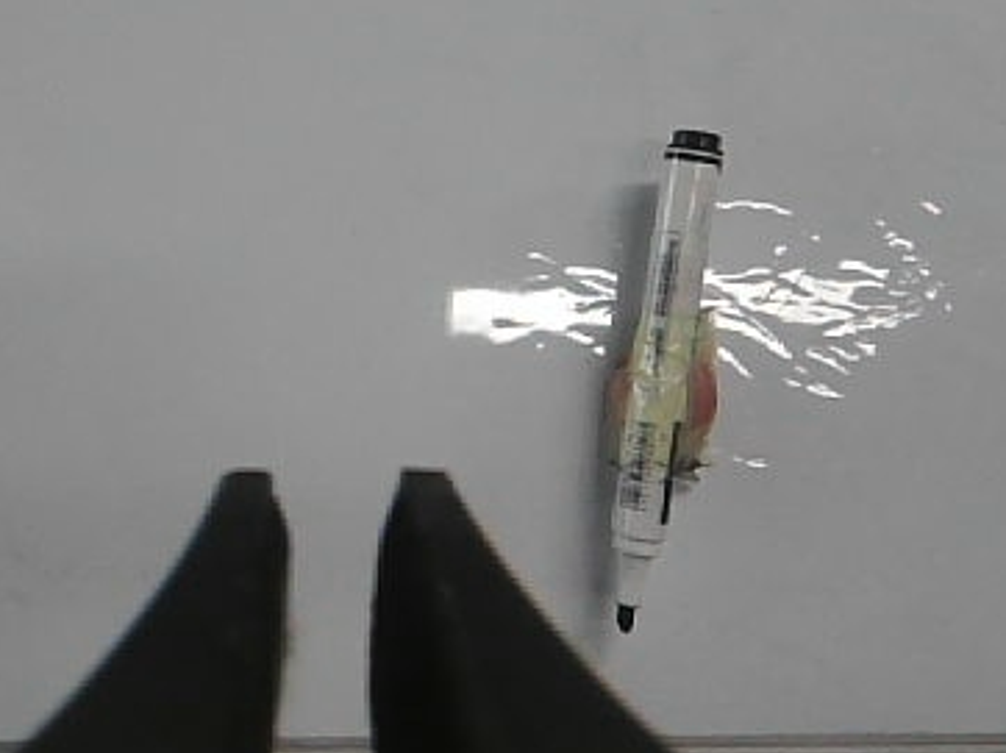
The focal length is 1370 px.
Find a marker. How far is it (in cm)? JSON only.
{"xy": [662, 345], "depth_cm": 37.1}
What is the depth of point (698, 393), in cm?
37.9
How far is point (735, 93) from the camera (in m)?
0.407
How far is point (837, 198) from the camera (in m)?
0.402
